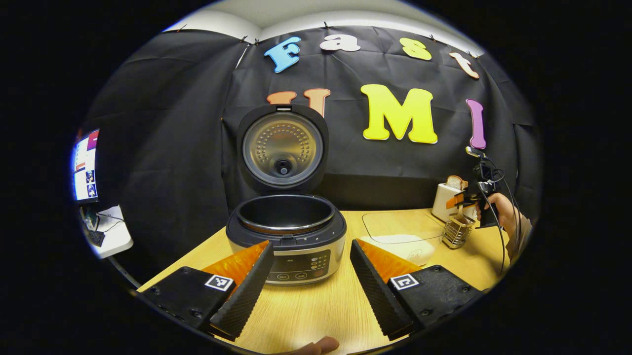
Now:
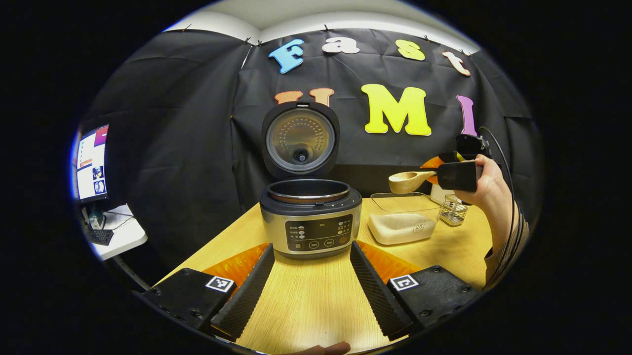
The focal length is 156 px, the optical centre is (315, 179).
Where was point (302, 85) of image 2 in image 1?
[297, 85]
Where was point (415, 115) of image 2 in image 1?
[420, 120]
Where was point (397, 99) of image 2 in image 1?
[400, 102]
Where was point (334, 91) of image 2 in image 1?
[330, 92]
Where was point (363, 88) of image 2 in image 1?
[363, 88]
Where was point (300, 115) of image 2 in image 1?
[282, 121]
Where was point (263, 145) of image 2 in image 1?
[241, 154]
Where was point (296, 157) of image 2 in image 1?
[277, 169]
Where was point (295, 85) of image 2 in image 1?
[289, 85]
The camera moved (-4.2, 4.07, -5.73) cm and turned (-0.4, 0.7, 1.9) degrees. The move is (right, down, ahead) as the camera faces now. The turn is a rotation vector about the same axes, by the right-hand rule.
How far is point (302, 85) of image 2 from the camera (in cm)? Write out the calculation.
Same point in image 1: (297, 85)
Lens distortion: too large to triangulate
Depth ~ 64.1 cm
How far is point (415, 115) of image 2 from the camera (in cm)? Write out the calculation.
Same point in image 1: (420, 120)
Lens distortion: too large to triangulate
Depth ~ 52.0 cm
